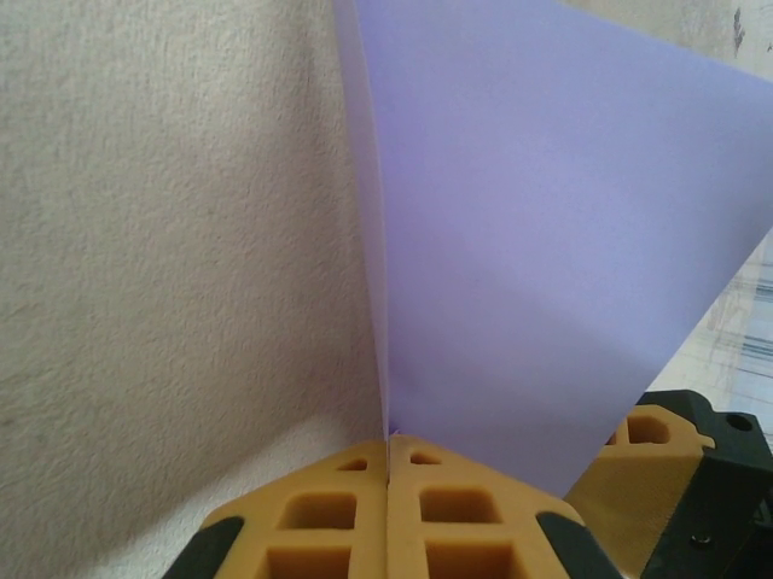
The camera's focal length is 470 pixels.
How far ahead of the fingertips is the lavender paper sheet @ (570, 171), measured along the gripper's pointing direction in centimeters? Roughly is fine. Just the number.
5
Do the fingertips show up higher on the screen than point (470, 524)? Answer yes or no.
yes
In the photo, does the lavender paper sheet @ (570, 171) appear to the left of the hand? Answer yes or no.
no
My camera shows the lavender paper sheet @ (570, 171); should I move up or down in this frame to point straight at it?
up
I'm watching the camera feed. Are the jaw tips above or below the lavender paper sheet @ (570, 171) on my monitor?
below
